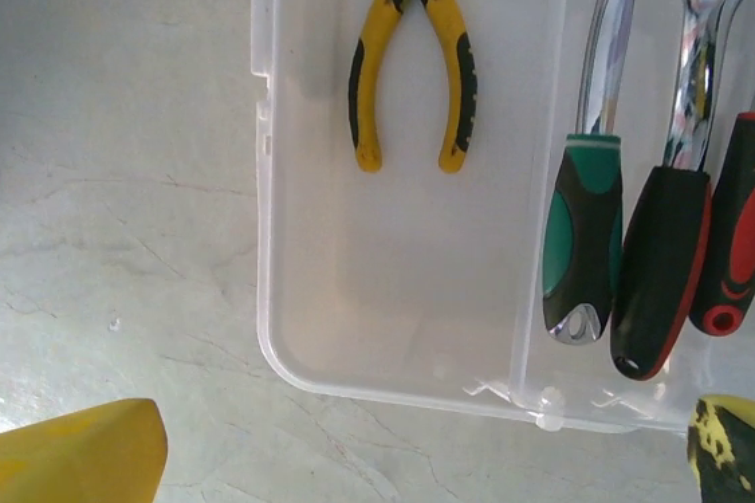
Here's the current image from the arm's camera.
Q1. Does hugging the right side of the frame give less or more clearance from the red-and-black handle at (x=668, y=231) than hugging the left side?
A1. less

Q2. If this photo were mirrored left to right, would the red-and-black handle end up on the right half?
A2. no

